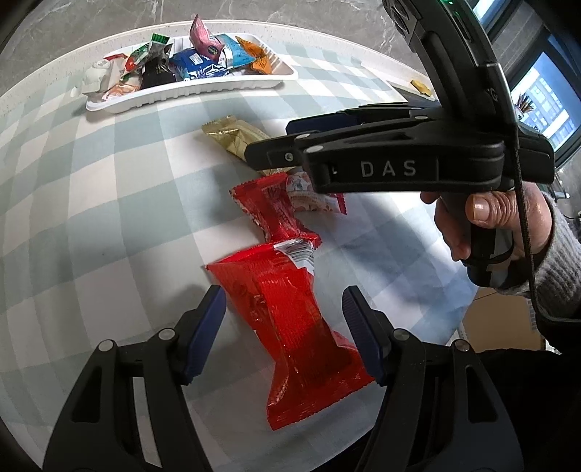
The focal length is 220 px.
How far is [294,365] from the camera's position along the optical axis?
100 millimetres

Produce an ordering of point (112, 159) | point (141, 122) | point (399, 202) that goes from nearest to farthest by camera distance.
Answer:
1. point (112, 159)
2. point (141, 122)
3. point (399, 202)

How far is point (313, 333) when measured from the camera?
4.24 inches

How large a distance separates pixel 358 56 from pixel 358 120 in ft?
1.778

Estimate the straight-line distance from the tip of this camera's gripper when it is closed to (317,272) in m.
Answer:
0.051

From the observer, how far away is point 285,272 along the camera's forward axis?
0.421ft

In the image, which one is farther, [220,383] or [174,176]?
[174,176]

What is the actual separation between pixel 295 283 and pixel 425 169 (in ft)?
0.289

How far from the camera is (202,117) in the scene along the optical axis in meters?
0.207

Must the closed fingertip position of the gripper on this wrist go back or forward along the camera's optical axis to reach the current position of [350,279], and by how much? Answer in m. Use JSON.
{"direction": "forward", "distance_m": 0.050}

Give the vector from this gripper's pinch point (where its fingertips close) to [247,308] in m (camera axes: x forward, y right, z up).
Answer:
(0.001, -0.022, -0.010)

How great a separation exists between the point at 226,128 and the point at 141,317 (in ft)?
0.559

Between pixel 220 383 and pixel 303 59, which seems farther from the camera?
pixel 303 59

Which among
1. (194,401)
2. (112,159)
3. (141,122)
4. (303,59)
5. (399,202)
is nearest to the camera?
(194,401)

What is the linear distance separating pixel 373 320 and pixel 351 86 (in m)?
0.439

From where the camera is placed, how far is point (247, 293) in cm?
12.9

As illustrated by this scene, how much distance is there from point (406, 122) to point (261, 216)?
11.1 cm

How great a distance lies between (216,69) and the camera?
8.43 inches

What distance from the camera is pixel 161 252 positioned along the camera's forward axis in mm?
143

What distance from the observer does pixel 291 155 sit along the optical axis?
119mm

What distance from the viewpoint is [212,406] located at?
110mm

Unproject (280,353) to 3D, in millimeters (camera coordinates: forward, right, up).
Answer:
(109, -2, -63)

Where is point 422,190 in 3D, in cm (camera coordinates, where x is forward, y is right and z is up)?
(7.0, 5.1, 1.7)

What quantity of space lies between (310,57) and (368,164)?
1.552ft

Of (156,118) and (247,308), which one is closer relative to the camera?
(247,308)

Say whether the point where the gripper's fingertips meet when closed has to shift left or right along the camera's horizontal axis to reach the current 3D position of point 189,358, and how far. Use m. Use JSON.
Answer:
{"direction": "left", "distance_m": 0.033}

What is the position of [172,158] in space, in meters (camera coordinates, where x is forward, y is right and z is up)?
(0.177, -0.100, 0.069)
